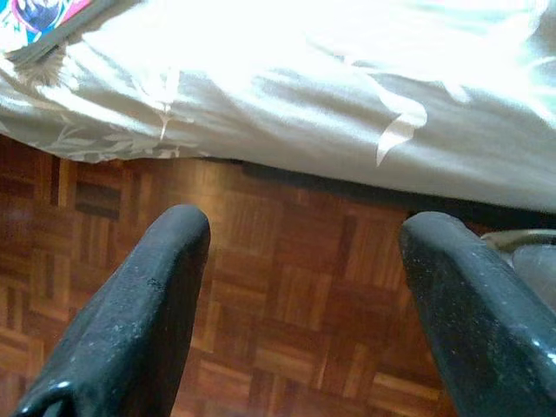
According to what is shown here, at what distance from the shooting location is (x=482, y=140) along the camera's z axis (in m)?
0.21

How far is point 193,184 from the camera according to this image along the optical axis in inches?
29.67

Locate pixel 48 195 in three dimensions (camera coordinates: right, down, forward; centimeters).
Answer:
(-57.9, -2.9, 86.8)

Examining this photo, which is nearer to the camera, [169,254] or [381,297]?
[169,254]

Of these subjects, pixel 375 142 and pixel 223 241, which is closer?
pixel 375 142

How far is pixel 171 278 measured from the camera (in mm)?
66

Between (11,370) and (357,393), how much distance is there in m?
0.99

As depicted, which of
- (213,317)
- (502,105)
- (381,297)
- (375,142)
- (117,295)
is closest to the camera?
(117,295)

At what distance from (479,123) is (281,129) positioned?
12.6 centimetres

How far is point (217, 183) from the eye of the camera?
2.422ft

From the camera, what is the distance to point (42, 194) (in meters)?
0.87

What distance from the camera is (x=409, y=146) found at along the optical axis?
231 mm

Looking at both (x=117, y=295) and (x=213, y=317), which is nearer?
(x=117, y=295)

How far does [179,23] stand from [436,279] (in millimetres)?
242

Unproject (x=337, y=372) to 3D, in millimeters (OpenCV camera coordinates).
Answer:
(126, 363, 767)

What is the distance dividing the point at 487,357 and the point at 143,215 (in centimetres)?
82.3

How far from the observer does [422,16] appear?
19.9cm

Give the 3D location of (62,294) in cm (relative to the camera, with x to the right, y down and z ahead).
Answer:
(-57.1, 22.8, 91.4)

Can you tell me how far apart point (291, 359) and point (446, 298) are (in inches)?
30.75

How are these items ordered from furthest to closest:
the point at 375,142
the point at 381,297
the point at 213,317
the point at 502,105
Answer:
the point at 213,317 → the point at 381,297 → the point at 375,142 → the point at 502,105

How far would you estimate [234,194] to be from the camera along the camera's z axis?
28.88 inches

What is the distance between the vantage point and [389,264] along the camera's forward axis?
27.19 inches

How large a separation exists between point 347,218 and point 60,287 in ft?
2.52
